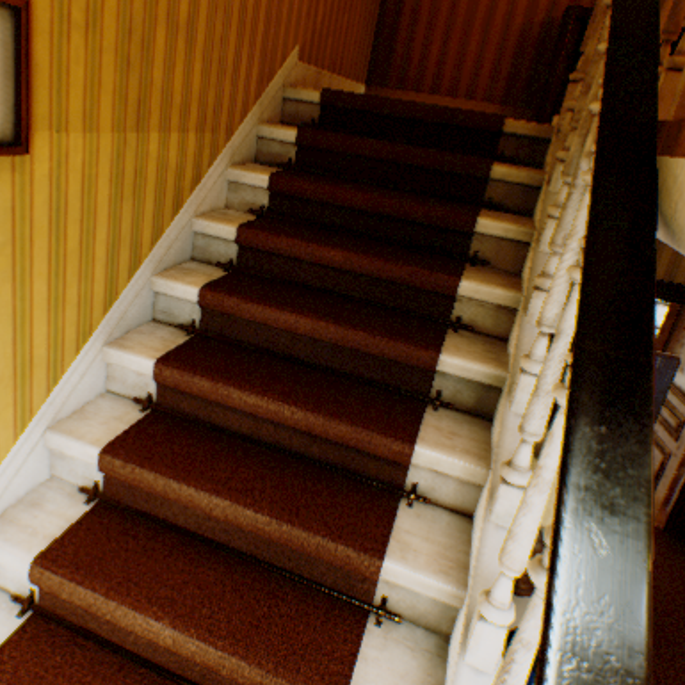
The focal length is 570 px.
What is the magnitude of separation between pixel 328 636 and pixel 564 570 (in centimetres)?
115

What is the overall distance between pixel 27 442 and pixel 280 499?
3.12 feet

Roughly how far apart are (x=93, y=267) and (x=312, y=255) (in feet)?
3.25

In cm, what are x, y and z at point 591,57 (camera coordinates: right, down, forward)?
(110, -129, 261)

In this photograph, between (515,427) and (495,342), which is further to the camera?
(495,342)

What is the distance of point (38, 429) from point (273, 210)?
5.30 ft

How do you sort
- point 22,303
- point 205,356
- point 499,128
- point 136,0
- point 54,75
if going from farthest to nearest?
point 499,128, point 205,356, point 136,0, point 22,303, point 54,75

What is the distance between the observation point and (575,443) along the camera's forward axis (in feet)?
3.40

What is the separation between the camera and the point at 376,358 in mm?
2421

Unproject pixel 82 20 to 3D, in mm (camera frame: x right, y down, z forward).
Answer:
(-840, -1039, 1691)

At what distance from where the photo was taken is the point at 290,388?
89.4 inches

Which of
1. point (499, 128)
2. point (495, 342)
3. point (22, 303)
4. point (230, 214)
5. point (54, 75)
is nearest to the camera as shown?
point (54, 75)

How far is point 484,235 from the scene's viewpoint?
2815 mm

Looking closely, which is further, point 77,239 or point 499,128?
point 499,128

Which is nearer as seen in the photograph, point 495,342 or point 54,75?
point 54,75

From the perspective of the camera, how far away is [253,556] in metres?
2.04

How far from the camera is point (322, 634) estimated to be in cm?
184

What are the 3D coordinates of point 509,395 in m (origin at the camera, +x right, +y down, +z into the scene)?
(0.60, 0.19, 2.18)

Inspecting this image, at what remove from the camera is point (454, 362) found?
7.59 feet

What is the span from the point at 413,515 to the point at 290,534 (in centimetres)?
46

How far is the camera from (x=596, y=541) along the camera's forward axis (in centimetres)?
95

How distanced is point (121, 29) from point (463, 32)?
4.00 meters

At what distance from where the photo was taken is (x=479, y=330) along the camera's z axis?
2631 millimetres
